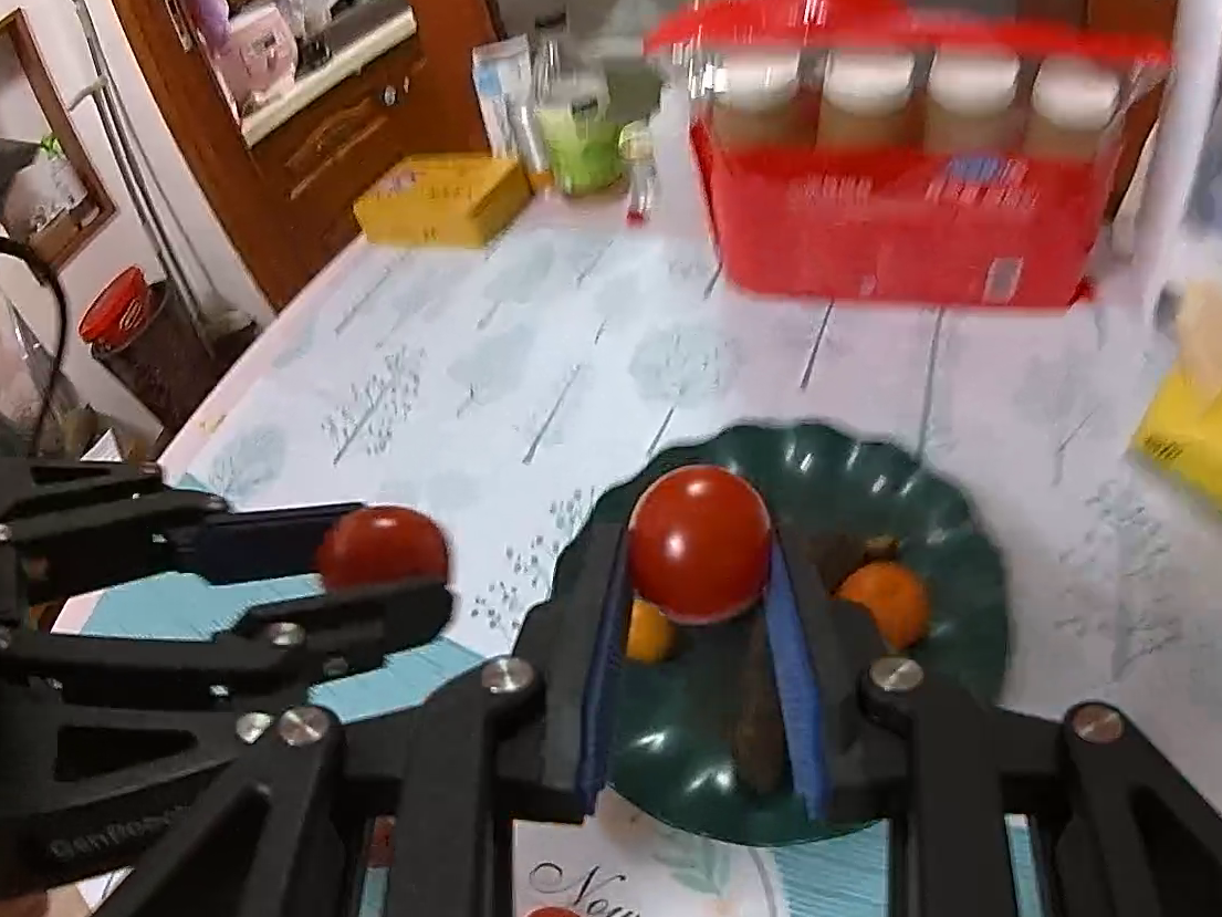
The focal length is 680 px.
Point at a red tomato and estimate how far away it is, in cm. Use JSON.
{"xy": [697, 533], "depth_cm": 10.7}
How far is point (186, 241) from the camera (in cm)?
125.4
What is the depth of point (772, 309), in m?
0.506
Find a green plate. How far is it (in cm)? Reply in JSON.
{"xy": [820, 478], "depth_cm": 38.1}
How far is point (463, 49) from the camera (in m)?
0.671
